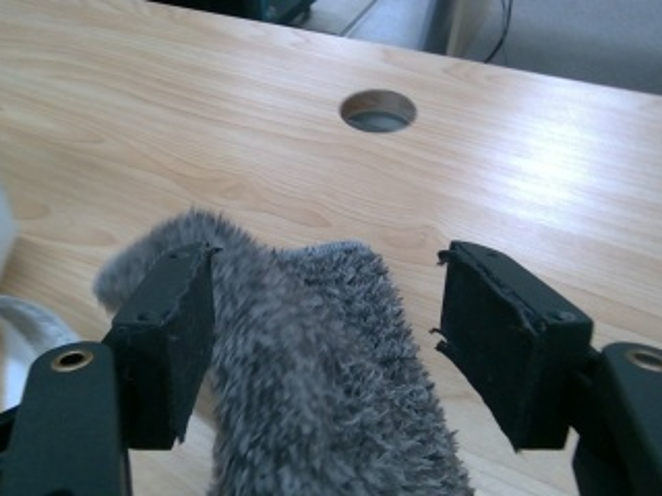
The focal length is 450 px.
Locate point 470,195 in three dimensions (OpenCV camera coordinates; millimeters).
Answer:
(74, -28, 247)

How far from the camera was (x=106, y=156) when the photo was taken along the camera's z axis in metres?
0.269

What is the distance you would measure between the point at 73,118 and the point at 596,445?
334 millimetres

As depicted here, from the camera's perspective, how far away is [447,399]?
17.5cm

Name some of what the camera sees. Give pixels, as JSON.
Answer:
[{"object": "sock", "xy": [319, 362]}]

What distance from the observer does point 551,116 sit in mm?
291

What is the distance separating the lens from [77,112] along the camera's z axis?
29.9 cm

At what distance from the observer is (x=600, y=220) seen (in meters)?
0.235

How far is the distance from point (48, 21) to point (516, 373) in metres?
0.488

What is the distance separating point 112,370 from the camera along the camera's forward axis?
0.061 metres

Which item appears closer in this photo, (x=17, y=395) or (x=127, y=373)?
(x=127, y=373)

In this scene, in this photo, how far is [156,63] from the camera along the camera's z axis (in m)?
0.340

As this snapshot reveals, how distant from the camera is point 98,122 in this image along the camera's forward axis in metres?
0.291

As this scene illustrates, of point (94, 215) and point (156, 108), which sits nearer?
point (94, 215)

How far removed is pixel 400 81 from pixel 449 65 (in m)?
0.043

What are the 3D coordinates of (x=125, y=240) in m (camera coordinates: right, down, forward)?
(-0.107, -0.004, 0.225)

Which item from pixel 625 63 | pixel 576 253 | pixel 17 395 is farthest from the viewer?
pixel 625 63
